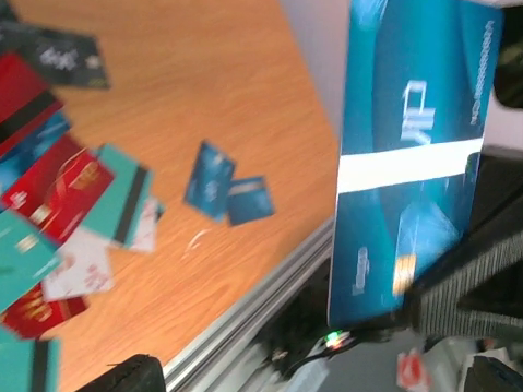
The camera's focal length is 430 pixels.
Q: If a depth cutoff kept only the closer of the blue card @ (250, 203) and the teal credit card @ (10, 258), would the blue card @ (250, 203) be cut out?
A: yes
Q: Would a robot that believes the blue card @ (250, 203) is further right than the red card @ (58, 191) in this view be mistaken?
A: no
Q: With the photo rotated by one half turn, is the black VIP card @ (68, 58) to the right or left of the blue card @ (250, 203)?
A: right
Q: If the arm jogs its gripper a bit to the right in the camera image, does that move it toward or away from the black VIP card @ (68, 58)?
A: away from
Q: I want a half-size crop that excludes the teal credit card @ (10, 258). Which half do I discard, right or left?
A: left
